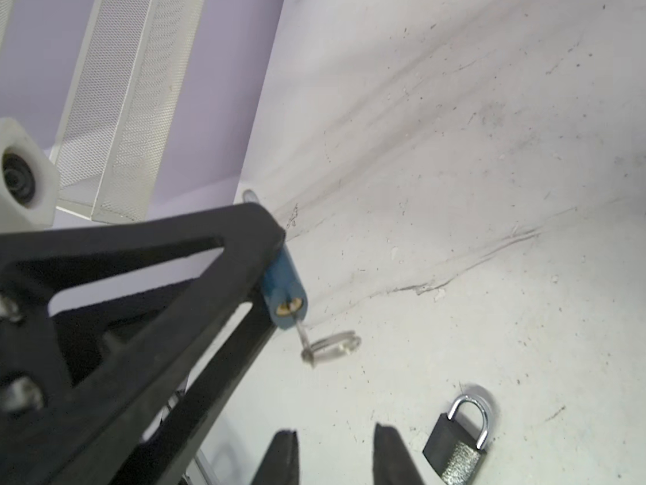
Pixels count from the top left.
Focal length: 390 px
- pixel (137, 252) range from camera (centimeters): 10.0
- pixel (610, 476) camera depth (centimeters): 18.4
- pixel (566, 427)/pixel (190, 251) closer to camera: pixel (190, 251)
